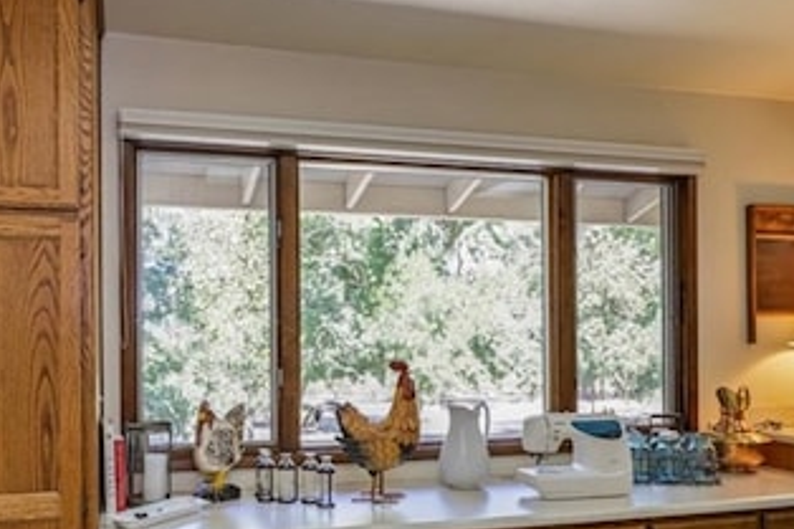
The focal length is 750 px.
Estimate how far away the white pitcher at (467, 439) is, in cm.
288.1
